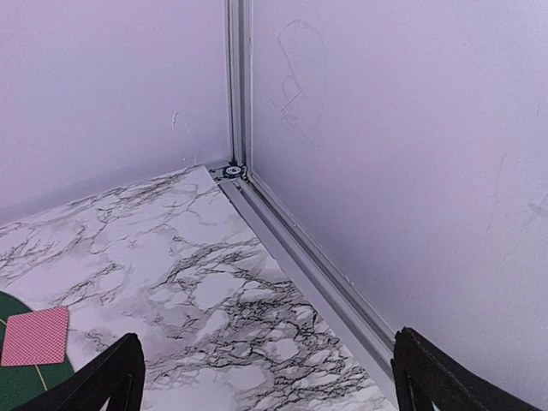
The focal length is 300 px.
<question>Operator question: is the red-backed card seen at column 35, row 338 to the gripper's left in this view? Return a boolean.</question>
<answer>True</answer>
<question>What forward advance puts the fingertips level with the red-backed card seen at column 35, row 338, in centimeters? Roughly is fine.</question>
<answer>The red-backed card seen at column 35, row 338 is 8 centimeters ahead.</answer>
